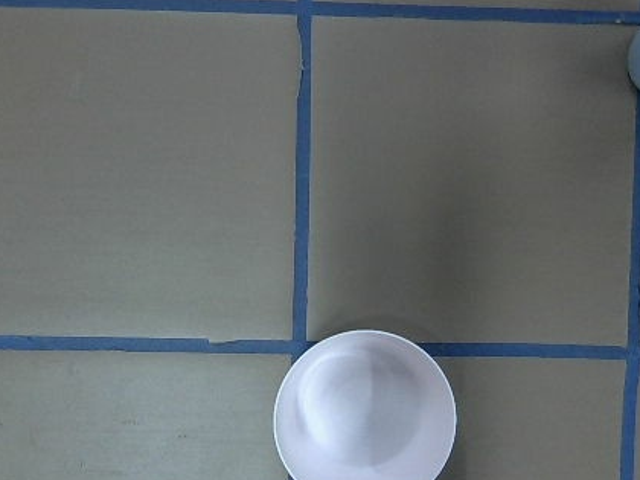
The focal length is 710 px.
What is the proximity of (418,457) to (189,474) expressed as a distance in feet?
0.527

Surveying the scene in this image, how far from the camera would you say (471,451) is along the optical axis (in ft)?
1.616

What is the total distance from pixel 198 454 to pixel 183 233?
0.156 m

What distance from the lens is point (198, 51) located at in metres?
0.500

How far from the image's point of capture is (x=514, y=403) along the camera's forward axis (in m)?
0.494

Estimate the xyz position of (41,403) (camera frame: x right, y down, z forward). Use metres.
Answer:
(-0.194, 0.114, 0.492)

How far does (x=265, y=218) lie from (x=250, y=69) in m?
0.104

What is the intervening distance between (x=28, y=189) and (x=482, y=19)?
1.107 feet

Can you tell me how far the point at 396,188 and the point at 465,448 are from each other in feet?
0.627

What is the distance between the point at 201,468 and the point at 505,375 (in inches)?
8.83

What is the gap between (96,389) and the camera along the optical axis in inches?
19.39

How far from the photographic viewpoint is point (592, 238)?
0.498 m

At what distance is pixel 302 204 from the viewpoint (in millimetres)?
498

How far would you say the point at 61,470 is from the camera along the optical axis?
19.32 inches

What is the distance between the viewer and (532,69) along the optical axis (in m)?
0.501

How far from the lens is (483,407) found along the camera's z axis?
1.619 ft

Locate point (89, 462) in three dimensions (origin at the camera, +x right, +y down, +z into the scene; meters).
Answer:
(-0.162, 0.156, 0.491)

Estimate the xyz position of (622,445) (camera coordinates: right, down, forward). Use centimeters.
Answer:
(21.6, 14.7, 49.3)
